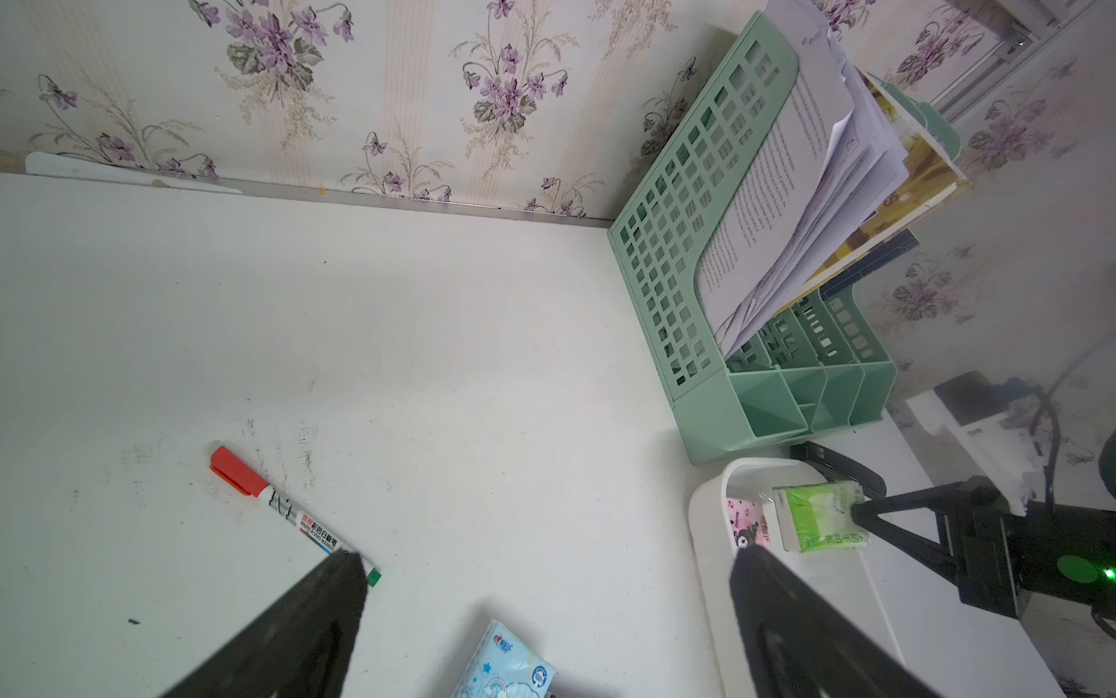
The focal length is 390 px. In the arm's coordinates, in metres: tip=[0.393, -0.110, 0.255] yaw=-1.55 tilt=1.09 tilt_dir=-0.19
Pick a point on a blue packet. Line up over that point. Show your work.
Blue packet: at (509, 672)
Spot straight below the gripper: (424, 601)
Error right in the image ≈ 0.059 m
Error up in the image ≈ -0.039 m
Image right, in the arm's axes = (cos(yaw), sin(yaw)) = (cos(-1.55), sin(-1.55)) = (0.021, -1.000)
Image up, in the arm's axes = (-sin(yaw), cos(yaw)) = (1.000, 0.021)
Move = error right × image right + error up × image up = 0.059 × (0.021, -1.000) + (-0.039) × (1.000, 0.021) = (-0.038, -0.060) m
Goal = tip + move = (0.393, -0.110) + (-0.038, -0.060) = (0.355, -0.170) m
Distance to move = √((-0.038)² + (-0.060)²) = 0.071 m
Lined up to begin with (within 0.02 m)? 0.071 ≥ 0.02, so no
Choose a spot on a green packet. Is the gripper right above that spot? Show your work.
Green packet: at (811, 507)
Spot straight below the gripper: (424, 601)
Error right in the image ≈ 0.331 m
Error up in the image ≈ 0.071 m
Image right, in the arm's axes = (cos(yaw), sin(yaw)) = (cos(-1.55), sin(-1.55)) = (0.021, -1.000)
Image up, in the arm's axes = (-sin(yaw), cos(yaw)) = (1.000, 0.021)
Move = error right × image right + error up × image up = 0.331 × (0.021, -1.000) + 0.071 × (1.000, 0.021) = (0.078, -0.330) m
Goal = tip + move = (0.393, -0.110) + (0.078, -0.330) = (0.471, -0.440) m
Distance to move = √(0.078² + (-0.330)²) = 0.339 m
Lined up (within 0.02 m)? 0.339 ≥ 0.02, so no
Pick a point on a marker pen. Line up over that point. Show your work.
Marker pen: at (226, 463)
Spot straight below the gripper: (424, 601)
Error right in the image ≈ -0.149 m
Error up in the image ≈ 0.074 m
Image right, in the arm's axes = (cos(yaw), sin(yaw)) = (cos(-1.55), sin(-1.55)) = (0.021, -1.000)
Image up, in the arm's axes = (-sin(yaw), cos(yaw)) = (1.000, 0.021)
Move = error right × image right + error up × image up = -0.149 × (0.021, -1.000) + 0.074 × (1.000, 0.021) = (0.071, 0.151) m
Goal = tip + move = (0.393, -0.110) + (0.071, 0.151) = (0.464, 0.041) m
Distance to move = √(0.071² + 0.151²) = 0.167 m
Lined up to begin with (within 0.02 m)? 0.167 ≥ 0.02, so no
